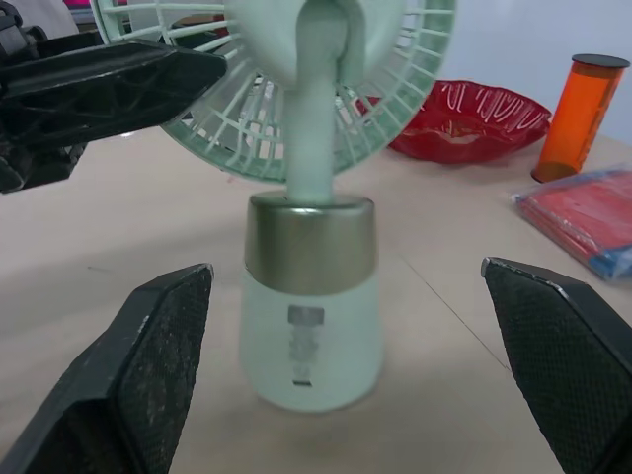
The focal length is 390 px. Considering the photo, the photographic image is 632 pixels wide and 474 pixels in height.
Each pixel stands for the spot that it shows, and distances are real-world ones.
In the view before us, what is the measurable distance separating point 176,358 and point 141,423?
1.5 centimetres

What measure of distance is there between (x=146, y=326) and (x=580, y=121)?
1.529ft

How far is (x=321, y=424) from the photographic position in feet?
0.693

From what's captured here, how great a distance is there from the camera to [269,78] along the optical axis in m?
0.138

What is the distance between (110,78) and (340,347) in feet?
0.484

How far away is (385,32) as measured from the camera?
0.138m

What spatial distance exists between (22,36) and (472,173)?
1.404 ft

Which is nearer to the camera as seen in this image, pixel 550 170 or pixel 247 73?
pixel 247 73

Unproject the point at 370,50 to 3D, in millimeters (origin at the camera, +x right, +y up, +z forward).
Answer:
(18, 67, 139)

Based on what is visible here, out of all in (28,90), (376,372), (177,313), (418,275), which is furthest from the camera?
(418,275)

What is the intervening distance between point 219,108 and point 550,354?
15.4cm

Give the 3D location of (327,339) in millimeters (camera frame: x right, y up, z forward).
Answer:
(4, -49, 188)

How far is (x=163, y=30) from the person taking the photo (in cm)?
14.1

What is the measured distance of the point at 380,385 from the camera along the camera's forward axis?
0.230m

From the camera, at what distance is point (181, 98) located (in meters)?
0.143

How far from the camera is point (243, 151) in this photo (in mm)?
186

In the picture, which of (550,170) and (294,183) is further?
(550,170)

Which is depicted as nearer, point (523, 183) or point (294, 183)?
point (294, 183)

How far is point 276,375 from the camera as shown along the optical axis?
20.1 centimetres

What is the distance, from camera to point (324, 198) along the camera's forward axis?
0.176 m

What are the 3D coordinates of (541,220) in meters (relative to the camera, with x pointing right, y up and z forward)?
(0.203, 0.015, 0.355)

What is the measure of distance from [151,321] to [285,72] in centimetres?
9.8

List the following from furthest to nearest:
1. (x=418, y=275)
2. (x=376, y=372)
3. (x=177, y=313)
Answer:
(x=418, y=275) → (x=376, y=372) → (x=177, y=313)
